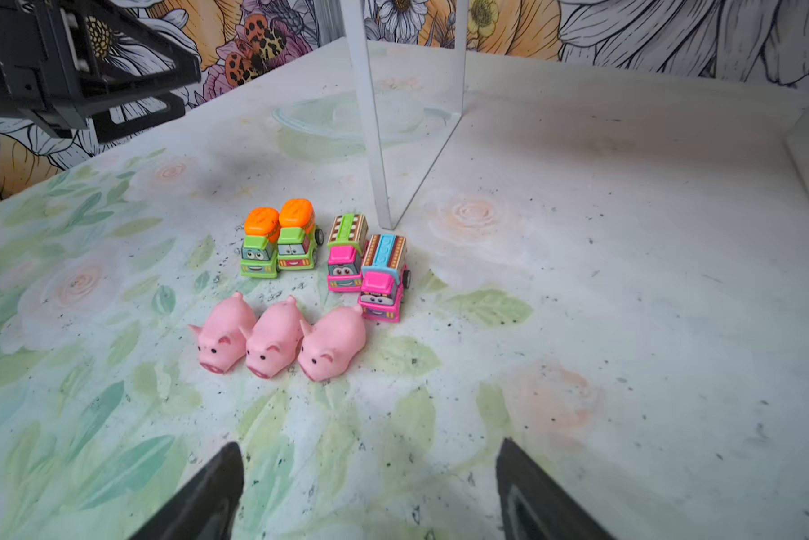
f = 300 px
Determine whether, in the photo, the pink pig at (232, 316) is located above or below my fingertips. Above.
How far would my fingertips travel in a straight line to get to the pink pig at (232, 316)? 14.3 cm.
